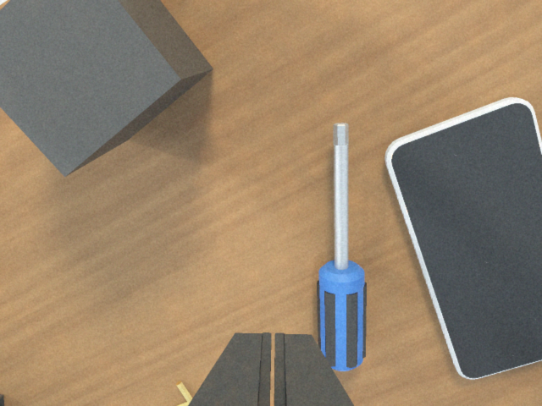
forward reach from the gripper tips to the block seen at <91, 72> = 0.092 metres
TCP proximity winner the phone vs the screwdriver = the screwdriver
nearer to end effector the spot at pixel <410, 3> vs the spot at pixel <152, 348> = the spot at pixel <410, 3>
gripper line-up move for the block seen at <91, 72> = 0.065 metres to the left / 0.047 metres up
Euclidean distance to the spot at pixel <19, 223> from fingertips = 0.225 metres
